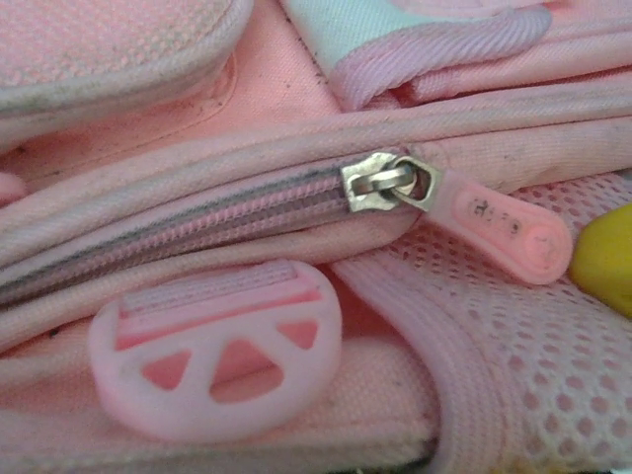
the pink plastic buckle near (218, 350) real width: 3.4 centimeters
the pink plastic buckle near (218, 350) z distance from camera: 5.5 centimeters
